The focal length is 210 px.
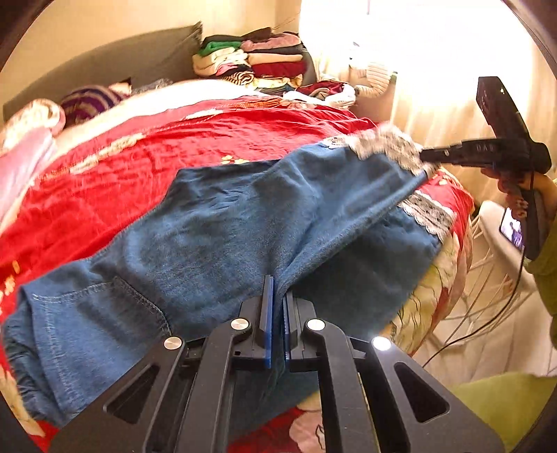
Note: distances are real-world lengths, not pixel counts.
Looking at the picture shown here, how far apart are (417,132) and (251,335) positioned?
1.682 m

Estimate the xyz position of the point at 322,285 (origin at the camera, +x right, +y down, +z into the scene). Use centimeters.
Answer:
(3.6, 4.4, 16.2)

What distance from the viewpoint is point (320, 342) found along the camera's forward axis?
68 mm

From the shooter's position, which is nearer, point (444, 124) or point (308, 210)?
point (308, 210)

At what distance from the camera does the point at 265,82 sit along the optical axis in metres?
1.467

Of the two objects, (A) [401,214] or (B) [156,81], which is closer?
(A) [401,214]

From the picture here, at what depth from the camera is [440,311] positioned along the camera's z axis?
177mm

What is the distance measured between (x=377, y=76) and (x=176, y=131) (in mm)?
1638

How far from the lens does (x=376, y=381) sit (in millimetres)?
50

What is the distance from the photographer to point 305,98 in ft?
4.522

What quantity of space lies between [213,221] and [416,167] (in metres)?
0.213

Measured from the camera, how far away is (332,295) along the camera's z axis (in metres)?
0.157

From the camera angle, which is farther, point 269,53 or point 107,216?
point 269,53

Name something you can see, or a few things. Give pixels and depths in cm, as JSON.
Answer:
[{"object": "pants", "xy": [216, 223], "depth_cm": 16.4}]

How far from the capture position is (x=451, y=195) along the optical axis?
25.7cm

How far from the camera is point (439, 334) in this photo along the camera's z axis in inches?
25.15

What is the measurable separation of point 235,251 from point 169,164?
0.746ft

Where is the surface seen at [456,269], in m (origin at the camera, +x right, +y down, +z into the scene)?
(0.226, 0.051, 0.194)
